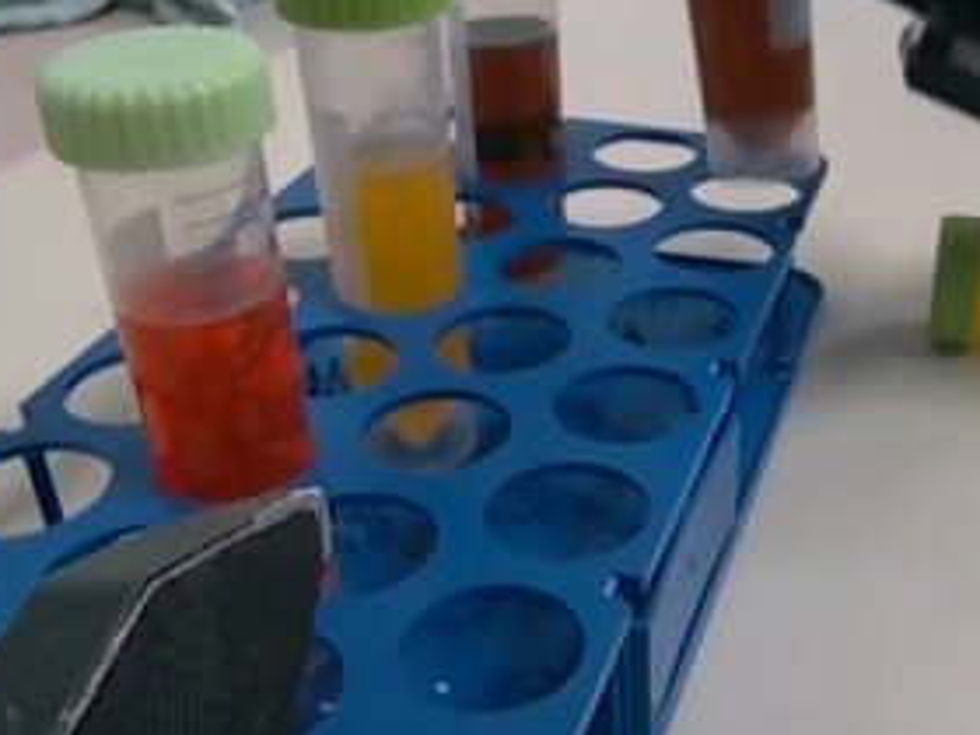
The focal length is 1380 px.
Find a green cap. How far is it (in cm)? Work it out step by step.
Position in the image: (131, 99)
Edges: (43, 117), (268, 80)
Span in pixels = √((268 − 43)² + (117 − 80)²) = 228 px
True span ≈ 3.2 cm
Depth = focal length × true span ÷ span in pixels = 1380 × 3.2 ÷ 228 = 19.4 cm
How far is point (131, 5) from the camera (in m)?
0.638
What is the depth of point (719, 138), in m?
0.331
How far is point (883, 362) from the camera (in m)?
0.362
